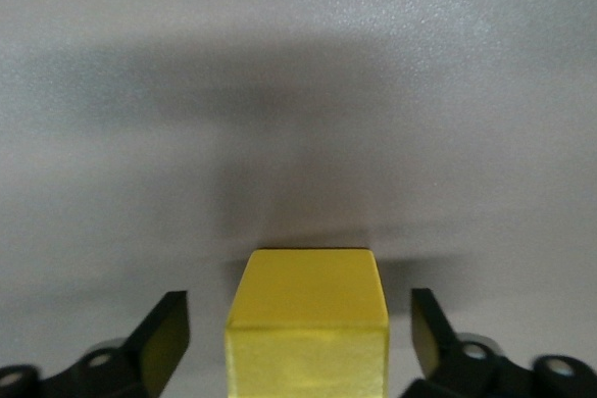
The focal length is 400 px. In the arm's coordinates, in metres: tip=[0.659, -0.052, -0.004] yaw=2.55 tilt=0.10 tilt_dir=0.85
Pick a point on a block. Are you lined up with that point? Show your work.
Block: at (306, 327)
Where the gripper would land: (300, 298)
Offset right in the picture: about 0.006 m
Offset up in the picture: about 0.018 m (as if seen from straight overhead; perspective puts the point's pixel below the landing spot)
Picture right, in the arm's axes = (cos(yaw), sin(yaw)) = (cos(2.55), sin(2.55)) = (-0.830, 0.558)
Picture up, in the arm's axes = (-sin(yaw), cos(yaw)) = (-0.558, -0.830)
Move = offset right * picture right + offset up * picture up = 0.006 * (-0.830, 0.558) + 0.018 * (-0.558, -0.830) = (-0.015, -0.012) m
New position = tip + move = (0.659, -0.052) + (-0.015, -0.012) = (0.644, -0.064) m
Distance to move = sqrt((-0.015)^2 + (-0.012)^2) = 0.019 m
Lined up (within 0.02 m)? 0.019 < 0.02, so yes
